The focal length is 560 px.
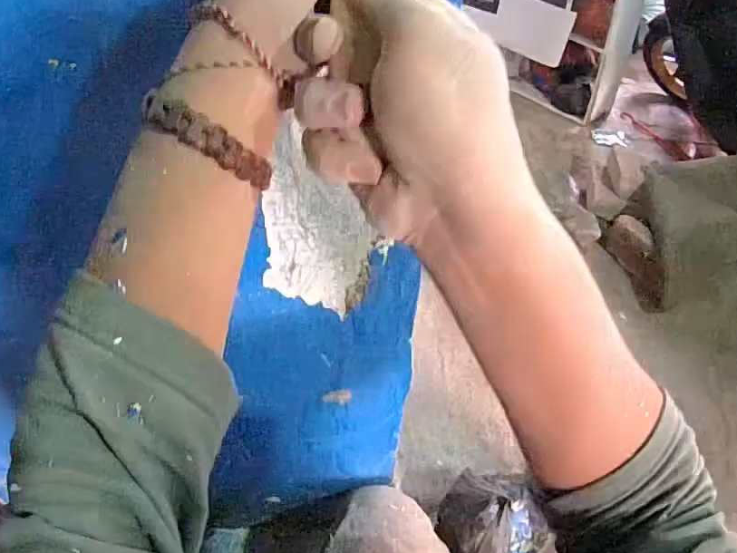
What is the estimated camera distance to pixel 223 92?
200 mm

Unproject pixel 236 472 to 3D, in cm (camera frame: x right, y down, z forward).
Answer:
(-17.4, 25.9, 69.6)

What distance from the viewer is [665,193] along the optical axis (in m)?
1.301

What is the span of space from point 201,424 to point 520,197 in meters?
0.152

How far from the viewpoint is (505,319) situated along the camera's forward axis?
20.2 cm

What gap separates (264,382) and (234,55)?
40.9 cm

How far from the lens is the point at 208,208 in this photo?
20.6cm

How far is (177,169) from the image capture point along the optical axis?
197 mm

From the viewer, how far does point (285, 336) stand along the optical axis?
0.507 meters

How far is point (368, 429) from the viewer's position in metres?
0.653

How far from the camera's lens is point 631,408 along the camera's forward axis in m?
0.224

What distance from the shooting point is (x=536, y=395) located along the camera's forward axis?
22.2 centimetres

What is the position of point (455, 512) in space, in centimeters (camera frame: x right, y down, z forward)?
(12.4, 32.9, 72.9)

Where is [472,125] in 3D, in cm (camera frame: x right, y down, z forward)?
(3.2, -4.7, 16.7)
